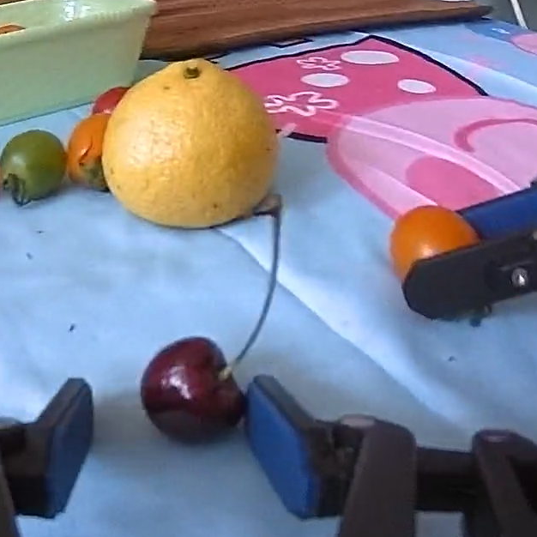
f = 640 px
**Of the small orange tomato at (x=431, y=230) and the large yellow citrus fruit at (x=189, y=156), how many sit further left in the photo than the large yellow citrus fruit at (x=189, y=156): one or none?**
none

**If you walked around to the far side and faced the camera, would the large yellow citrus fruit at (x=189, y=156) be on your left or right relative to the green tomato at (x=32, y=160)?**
left

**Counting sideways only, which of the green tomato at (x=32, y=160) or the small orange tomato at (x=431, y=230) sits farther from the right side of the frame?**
the green tomato

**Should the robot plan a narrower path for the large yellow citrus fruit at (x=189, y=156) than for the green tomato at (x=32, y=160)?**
no

